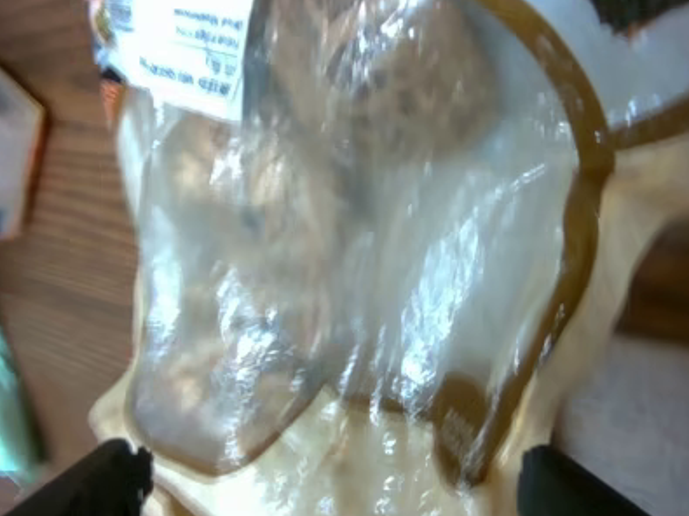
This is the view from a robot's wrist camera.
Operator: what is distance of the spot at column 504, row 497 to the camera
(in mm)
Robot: about 106 millimeters
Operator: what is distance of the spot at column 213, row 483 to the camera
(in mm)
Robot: about 144 millimeters
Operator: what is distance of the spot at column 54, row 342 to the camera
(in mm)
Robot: about 213 millimeters
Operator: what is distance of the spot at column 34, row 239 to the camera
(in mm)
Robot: about 202 millimeters
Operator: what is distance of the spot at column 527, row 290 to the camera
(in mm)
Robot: about 95 millimeters
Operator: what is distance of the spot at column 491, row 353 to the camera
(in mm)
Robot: about 101 millimeters
